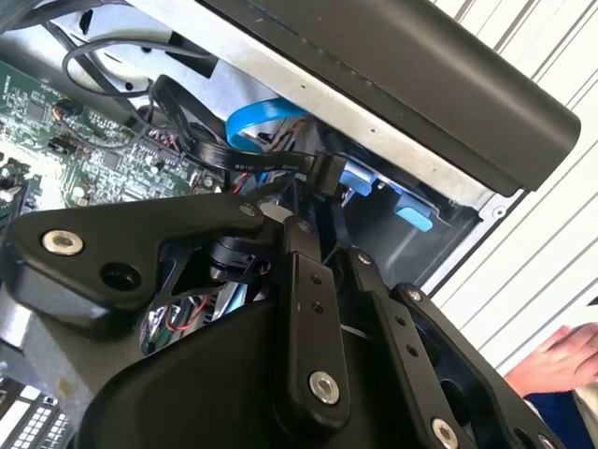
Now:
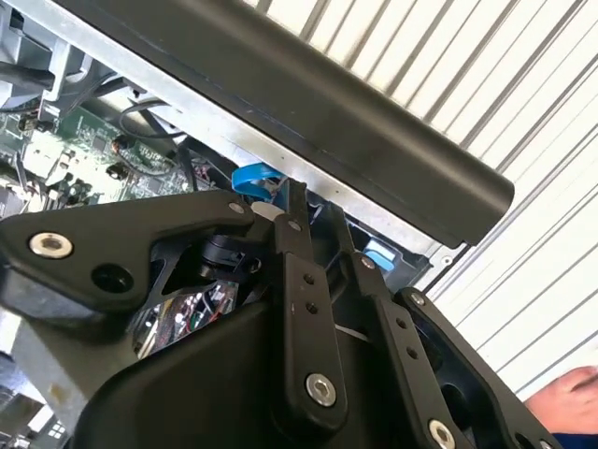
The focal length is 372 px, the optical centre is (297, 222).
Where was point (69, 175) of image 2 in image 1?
[1, 154]
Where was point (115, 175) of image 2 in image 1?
[60, 149]
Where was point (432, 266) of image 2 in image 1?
[481, 220]
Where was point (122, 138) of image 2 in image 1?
[66, 103]
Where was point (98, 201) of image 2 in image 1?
[41, 184]
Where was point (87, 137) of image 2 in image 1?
[18, 104]
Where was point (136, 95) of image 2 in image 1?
[85, 29]
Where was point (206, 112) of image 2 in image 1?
[198, 23]
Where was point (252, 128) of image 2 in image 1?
[263, 46]
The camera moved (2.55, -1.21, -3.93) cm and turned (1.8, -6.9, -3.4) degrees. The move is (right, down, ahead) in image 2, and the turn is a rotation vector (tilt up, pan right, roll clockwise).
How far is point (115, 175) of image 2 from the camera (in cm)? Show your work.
Match in image 1: (60, 149)
Lens distortion: small
With the camera's turn undone = (60, 149) rotated by (-1.8, 6.9, 3.4) degrees = (124, 154)
Parallax in y = 154 - 175 = -21 px
Pixels from centre = 154 - 222 = -68 px
Depth = (focal length * move down - pixels from centre * move ahead) / parallax = (372 * (-1.21) - (-68) * (-3.93)) / (-21) = (-450.12 - 267.24) / (-21) = -717.36 / (-21) = 34.2 cm
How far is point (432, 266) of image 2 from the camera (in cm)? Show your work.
Match in image 1: (481, 220)
Lens distortion: small
With the camera's turn undone = (481, 220) rotated by (-1.8, 6.9, 3.4) degrees = (540, 245)
Parallax in x = 540 - 432 = 108 px
Pixels from centre = 540 - 297 = 243 px
Depth = (focal length * move right - pixels from centre * move ahead) / parallax = (372 * 2.55 - 243 * (-3.93)) / 108 = (948.6 - (-954.99)) / 108 = 1903.59 / 108 = 17.6 cm
